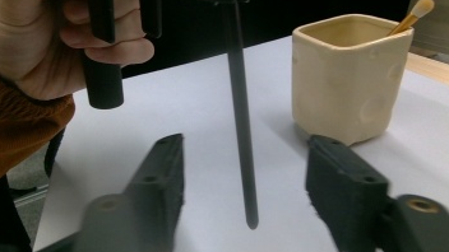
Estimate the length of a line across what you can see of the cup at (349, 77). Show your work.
True size ≈ 9.8 cm
Opposite edges: (293, 64), (398, 89)
Apparent size = √((398 - 293)² + (89 - 64)²) = 108 px
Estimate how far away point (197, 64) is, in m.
0.540
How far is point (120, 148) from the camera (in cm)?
34.5
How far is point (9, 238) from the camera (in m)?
0.451
